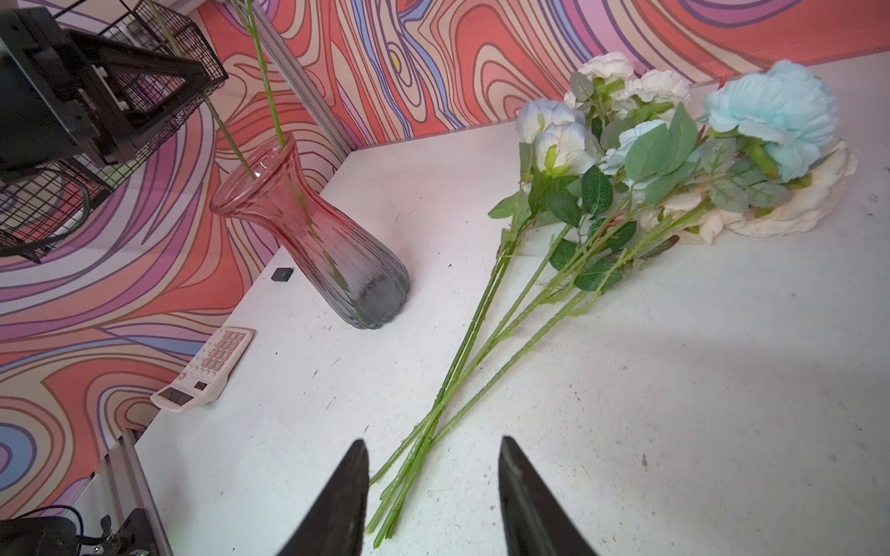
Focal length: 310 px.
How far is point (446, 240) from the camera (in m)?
0.44
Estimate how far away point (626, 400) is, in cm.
23.6
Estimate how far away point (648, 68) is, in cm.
41.4
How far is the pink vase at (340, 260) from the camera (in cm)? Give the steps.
Real size ~ 20.6 cm
Opposite edges: (255, 176), (395, 315)
Apparent size = sqrt((395 - 255)**2 + (315 - 176)**2) = 197 px
Depth = focal length * real size / apparent size = 310 * 20.6 / 197 = 32.4 cm
